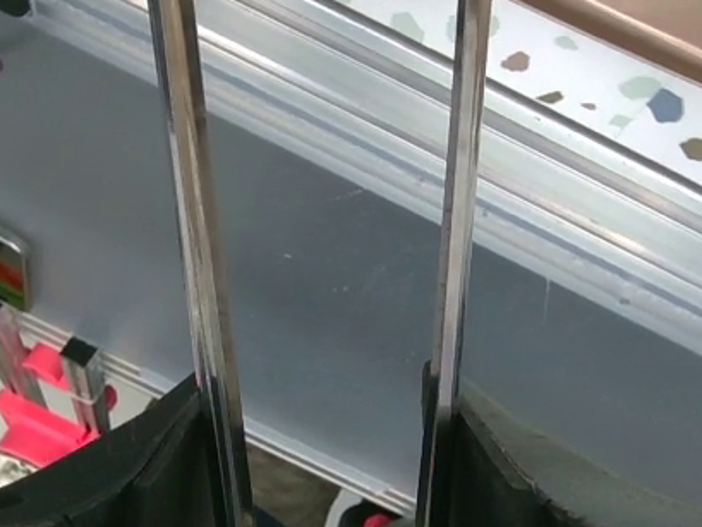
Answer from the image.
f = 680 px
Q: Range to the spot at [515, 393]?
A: It's roughly 0.450 metres from the lens.
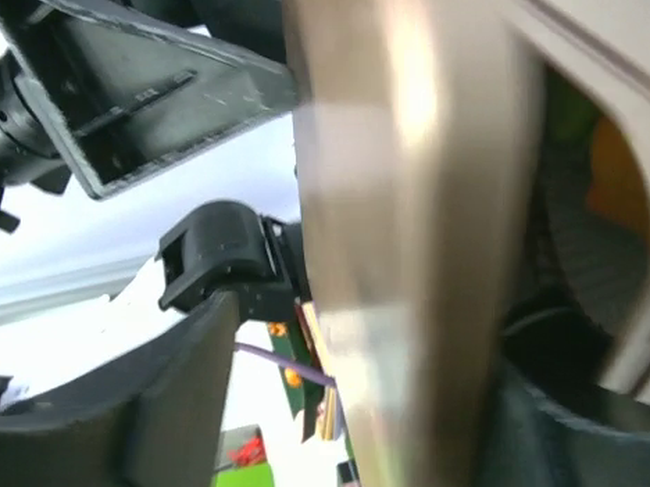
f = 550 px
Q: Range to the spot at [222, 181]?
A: It's roughly 0.707 metres from the lens.
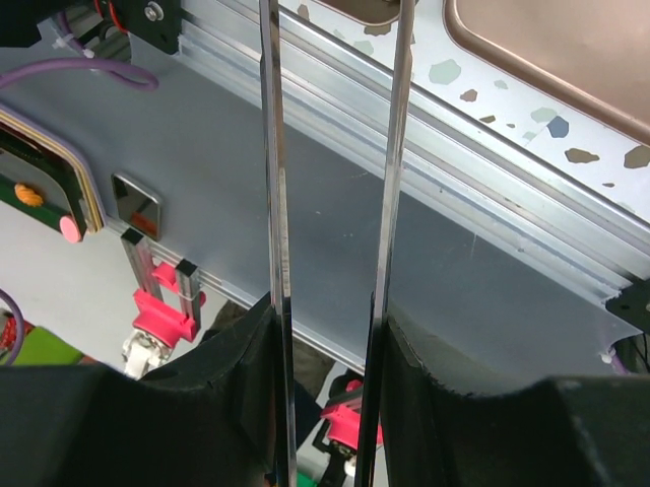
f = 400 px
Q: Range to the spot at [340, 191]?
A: It's roughly 0.374 metres from the lens.
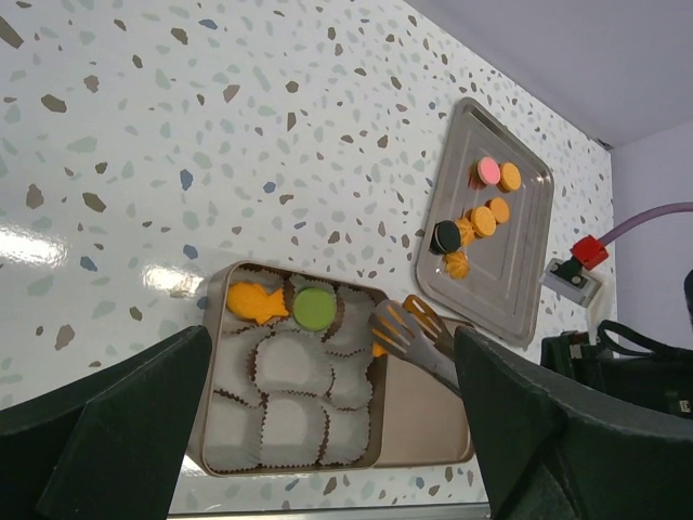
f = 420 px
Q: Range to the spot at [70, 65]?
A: It's roughly 0.378 metres from the lens.
